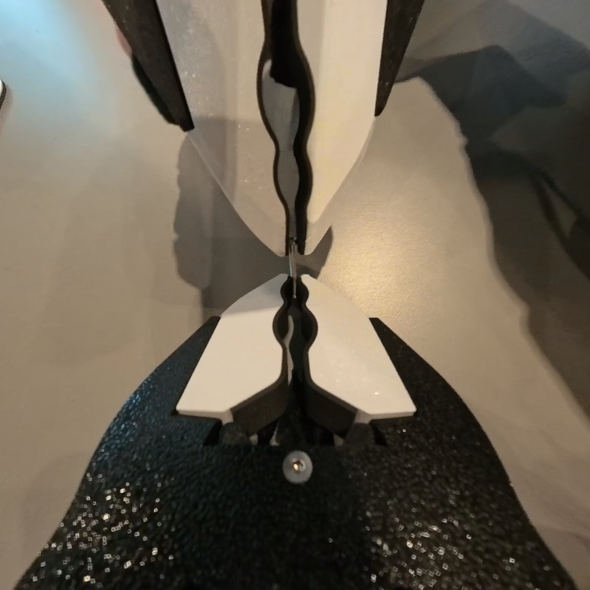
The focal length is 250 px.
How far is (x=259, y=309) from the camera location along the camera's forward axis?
0.329ft

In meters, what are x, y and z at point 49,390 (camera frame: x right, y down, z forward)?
(-0.138, 0.054, 0.139)

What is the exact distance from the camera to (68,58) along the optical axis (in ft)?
0.705

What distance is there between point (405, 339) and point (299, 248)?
7.7cm

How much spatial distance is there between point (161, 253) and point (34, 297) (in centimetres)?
8.2

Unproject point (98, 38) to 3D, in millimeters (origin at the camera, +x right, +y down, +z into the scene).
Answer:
(-174, -227, 220)

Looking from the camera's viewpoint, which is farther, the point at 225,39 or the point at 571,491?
the point at 571,491

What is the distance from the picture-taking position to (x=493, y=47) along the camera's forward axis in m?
0.187

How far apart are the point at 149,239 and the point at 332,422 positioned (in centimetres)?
15.7

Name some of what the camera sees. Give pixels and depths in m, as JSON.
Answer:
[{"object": "grey-beige table", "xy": [95, 287], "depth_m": 0.155}]

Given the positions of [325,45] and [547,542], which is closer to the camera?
[325,45]

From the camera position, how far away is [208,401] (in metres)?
0.066

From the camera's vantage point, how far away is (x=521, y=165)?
6.25 inches

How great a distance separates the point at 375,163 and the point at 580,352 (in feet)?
0.508

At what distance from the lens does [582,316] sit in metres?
0.132

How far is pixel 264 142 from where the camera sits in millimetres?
81

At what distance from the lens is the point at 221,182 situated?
87 millimetres

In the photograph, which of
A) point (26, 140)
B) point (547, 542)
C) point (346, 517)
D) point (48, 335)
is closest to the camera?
point (346, 517)
